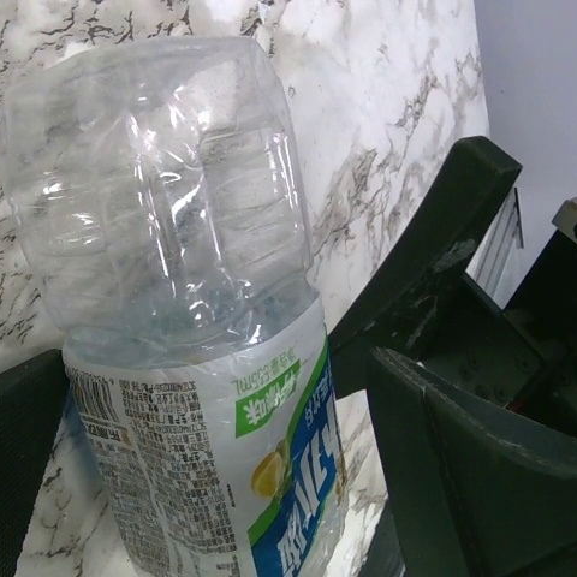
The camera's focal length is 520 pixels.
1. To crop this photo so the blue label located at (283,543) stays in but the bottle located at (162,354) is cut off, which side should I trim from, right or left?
Left
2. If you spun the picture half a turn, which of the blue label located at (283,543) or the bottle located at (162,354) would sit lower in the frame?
The bottle
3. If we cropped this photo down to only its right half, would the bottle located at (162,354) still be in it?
No
